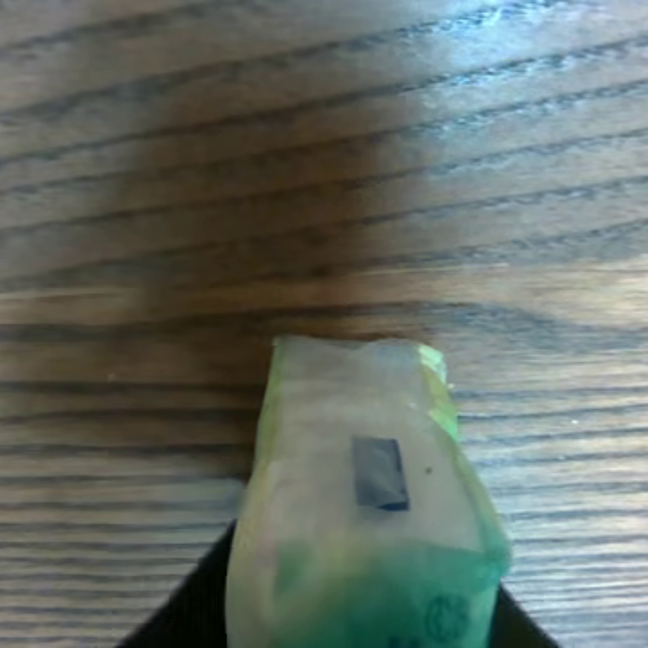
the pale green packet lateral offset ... 0.004 m to the right
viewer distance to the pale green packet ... 0.061 m
